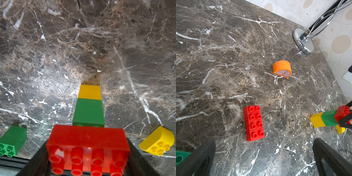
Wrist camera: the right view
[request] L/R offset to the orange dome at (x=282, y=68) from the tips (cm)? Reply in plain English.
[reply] The left/right gap between the gripper fingers and the orange dome at (x=282, y=68) measures 5.8 cm right.
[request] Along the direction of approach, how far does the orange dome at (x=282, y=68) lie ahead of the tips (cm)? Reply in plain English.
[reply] The forward distance from the fingertips along the approach axis to the orange dome at (x=282, y=68) is 23.4 cm.
